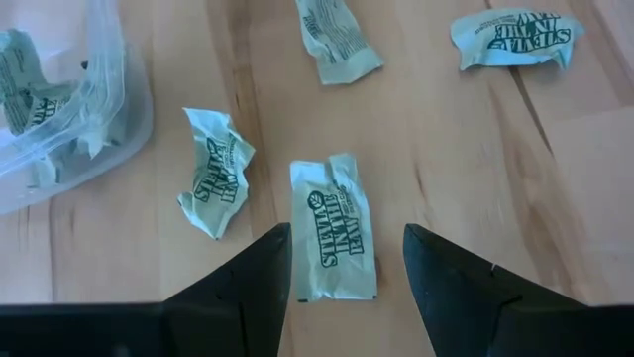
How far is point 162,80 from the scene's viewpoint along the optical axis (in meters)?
0.169

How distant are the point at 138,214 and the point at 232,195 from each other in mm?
49

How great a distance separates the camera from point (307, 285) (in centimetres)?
13.0

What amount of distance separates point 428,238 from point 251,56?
12.8 cm

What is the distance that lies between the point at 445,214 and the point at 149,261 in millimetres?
131

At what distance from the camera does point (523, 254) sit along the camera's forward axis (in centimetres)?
12.3

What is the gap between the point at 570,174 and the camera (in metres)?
0.129

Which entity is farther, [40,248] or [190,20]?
[190,20]

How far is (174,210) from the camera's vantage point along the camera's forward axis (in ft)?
0.485

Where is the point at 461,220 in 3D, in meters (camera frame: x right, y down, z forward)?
(0.057, 0.016, 0.130)

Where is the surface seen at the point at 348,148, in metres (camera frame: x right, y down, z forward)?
(0.013, -0.015, 0.145)

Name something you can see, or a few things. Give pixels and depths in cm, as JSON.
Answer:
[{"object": "bin", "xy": [109, 119], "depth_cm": 12.3}, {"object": "crumpled packet", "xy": [217, 171], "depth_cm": 14.4}]

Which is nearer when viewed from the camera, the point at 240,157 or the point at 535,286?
the point at 535,286

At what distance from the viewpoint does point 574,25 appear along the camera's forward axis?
5.18 inches

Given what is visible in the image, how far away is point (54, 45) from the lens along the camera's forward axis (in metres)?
0.186

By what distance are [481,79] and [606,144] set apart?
5.6 centimetres

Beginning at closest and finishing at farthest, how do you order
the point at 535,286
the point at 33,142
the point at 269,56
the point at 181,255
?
the point at 535,286 → the point at 33,142 → the point at 181,255 → the point at 269,56

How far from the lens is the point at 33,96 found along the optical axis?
0.155 meters
